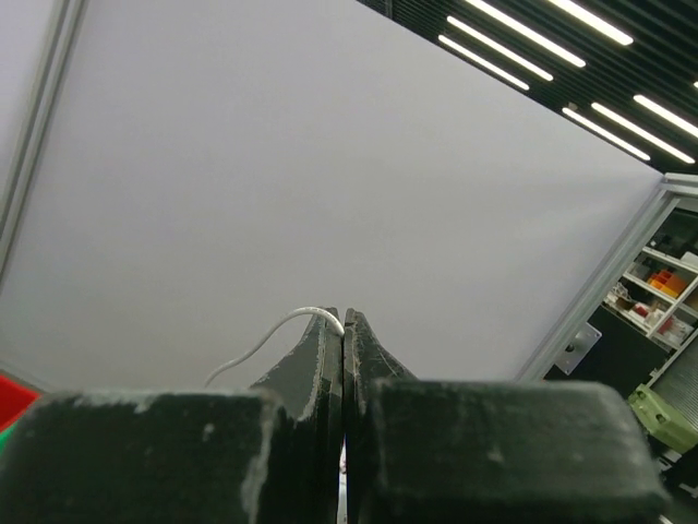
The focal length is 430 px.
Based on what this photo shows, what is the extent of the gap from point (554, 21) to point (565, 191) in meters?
2.694

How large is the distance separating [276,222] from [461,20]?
10.566ft

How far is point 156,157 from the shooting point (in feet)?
2.559

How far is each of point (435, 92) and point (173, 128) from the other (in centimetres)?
46.4

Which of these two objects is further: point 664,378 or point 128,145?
point 664,378

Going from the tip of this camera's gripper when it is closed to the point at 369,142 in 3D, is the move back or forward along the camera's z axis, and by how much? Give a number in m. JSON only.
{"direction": "forward", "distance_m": 0.592}

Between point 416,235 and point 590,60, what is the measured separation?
309.1 centimetres

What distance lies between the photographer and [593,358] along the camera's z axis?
877 mm

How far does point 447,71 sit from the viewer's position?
704mm

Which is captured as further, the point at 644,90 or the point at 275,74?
the point at 644,90

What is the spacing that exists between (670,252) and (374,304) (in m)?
4.847

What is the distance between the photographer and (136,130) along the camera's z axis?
2.528 ft

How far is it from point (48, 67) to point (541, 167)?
86.0 cm

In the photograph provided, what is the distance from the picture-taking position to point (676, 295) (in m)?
4.096

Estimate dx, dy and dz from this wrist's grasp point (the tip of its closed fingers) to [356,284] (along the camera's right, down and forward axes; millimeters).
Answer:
(14, 19, 654)

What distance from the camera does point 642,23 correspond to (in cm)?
244.5

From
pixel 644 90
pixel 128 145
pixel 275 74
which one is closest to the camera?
pixel 275 74

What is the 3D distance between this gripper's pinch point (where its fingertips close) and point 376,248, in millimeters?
638

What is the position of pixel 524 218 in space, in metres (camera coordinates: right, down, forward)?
(0.304, -0.079, 0.746)

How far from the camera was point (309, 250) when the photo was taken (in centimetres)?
79.8

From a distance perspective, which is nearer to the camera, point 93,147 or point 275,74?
point 275,74

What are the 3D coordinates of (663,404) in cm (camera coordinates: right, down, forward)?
(251.8, 112.5, 339.9)

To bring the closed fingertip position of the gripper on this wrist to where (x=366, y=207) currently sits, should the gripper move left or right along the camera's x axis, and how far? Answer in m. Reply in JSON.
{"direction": "right", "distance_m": 0.033}

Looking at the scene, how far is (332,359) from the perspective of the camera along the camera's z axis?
0.096 meters

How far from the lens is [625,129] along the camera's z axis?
146.06 inches

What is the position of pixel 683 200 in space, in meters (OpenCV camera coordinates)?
(0.576, -0.110, 0.731)

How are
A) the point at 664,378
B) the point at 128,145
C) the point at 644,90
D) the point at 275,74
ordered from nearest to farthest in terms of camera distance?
the point at 275,74
the point at 128,145
the point at 644,90
the point at 664,378
